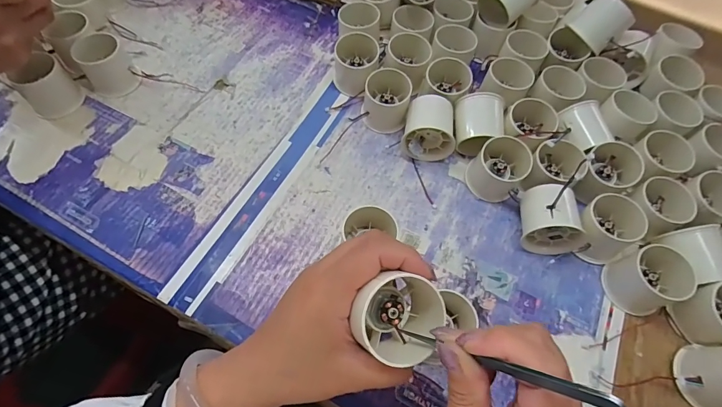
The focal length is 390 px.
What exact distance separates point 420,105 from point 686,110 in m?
0.29

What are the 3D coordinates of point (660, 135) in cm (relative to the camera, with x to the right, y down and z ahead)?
(32.8, -7.4, 42.3)

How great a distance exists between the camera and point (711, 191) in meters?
0.40

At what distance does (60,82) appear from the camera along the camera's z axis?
42.9cm

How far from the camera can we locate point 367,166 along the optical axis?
0.43m

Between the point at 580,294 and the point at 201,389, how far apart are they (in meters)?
0.34

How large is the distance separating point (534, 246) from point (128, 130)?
463 mm

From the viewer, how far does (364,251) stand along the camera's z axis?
0.22 meters

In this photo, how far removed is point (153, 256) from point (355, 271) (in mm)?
252

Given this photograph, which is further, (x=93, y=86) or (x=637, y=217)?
(x=93, y=86)

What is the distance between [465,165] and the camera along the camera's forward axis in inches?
17.24

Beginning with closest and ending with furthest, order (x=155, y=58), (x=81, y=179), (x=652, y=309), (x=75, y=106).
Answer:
(x=652, y=309), (x=81, y=179), (x=75, y=106), (x=155, y=58)

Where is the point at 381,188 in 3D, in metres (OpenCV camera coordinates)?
(0.023, -0.016, 0.423)

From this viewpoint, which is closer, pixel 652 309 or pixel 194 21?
pixel 652 309

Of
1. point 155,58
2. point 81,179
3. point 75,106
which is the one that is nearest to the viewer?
point 81,179

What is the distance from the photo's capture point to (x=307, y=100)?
47.3cm

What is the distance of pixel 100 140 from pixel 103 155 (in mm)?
22

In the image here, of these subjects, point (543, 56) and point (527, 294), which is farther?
point (543, 56)

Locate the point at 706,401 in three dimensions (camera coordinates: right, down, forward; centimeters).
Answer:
(28.6, 16.3, 31.9)

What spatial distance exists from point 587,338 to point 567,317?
23 millimetres

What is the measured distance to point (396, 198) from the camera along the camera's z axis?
418 millimetres

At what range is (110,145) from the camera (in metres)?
0.43

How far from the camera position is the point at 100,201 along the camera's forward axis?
0.40 metres
